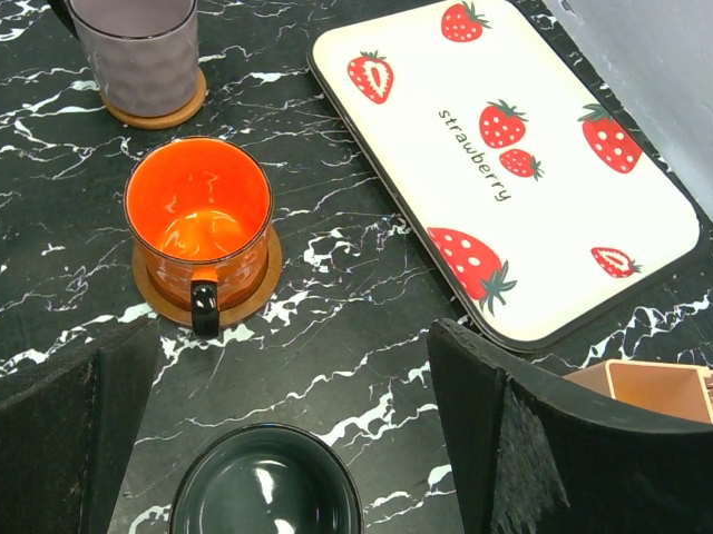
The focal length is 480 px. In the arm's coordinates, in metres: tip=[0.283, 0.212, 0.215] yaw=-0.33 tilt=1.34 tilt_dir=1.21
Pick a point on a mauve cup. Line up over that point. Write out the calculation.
Mauve cup: pixel (136, 33)
Where the gripper would land: (263, 422)
Offset right in the image ≈ -0.102 m
Offset up in the image ≈ 0.247 m
Image right, in the arm's axes = (cos(yaw), sin(yaw)) = (cos(-0.33), sin(-0.33)) = (0.946, -0.324)
Image up, in the arm's axes = (-sin(yaw), cos(yaw)) = (0.324, 0.946)
Move = offset right × image right + offset up × image up = -0.102 × (0.946, -0.324) + 0.247 × (0.324, 0.946) = (-0.016, 0.267) m
Target = tip + move = (0.283, 0.212) + (-0.016, 0.267) = (0.267, 0.479) m
Distance to move = √((-0.016)² + 0.267²) = 0.267 m
Lined up before moving (within 0.02 m)? 0.267 ≥ 0.02, so no
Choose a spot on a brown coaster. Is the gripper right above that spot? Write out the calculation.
Brown coaster: pixel (149, 122)
Where the gripper would land: (263, 422)
Offset right in the image ≈ -0.105 m
Offset up in the image ≈ 0.242 m
Image right, in the arm's axes = (cos(yaw), sin(yaw)) = (cos(-0.33), sin(-0.33)) = (0.946, -0.324)
Image up, in the arm's axes = (-sin(yaw), cos(yaw)) = (0.324, 0.946)
Move = offset right × image right + offset up × image up = -0.105 × (0.946, -0.324) + 0.242 × (0.324, 0.946) = (-0.021, 0.263) m
Target = tip + move = (0.283, 0.212) + (-0.021, 0.263) = (0.262, 0.475) m
Distance to move = √((-0.021)² + 0.263²) = 0.264 m
Lined up (within 0.02 m)? 0.264 ≥ 0.02, so no
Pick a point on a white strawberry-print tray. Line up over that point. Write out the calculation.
White strawberry-print tray: pixel (549, 214)
Where the gripper would land: (263, 422)
Offset right in the image ≈ 0.249 m
Offset up in the image ≈ 0.187 m
Image right, in the arm's axes = (cos(yaw), sin(yaw)) = (cos(-0.33), sin(-0.33)) = (0.946, -0.324)
Image up, in the arm's axes = (-sin(yaw), cos(yaw)) = (0.324, 0.946)
Move = offset right × image right + offset up × image up = 0.249 × (0.946, -0.324) + 0.187 × (0.324, 0.946) = (0.296, 0.096) m
Target = tip + move = (0.283, 0.212) + (0.296, 0.096) = (0.579, 0.308) m
Distance to move = √(0.296² + 0.096²) = 0.311 m
Lined up before moving (within 0.02 m)? 0.311 ≥ 0.02, so no
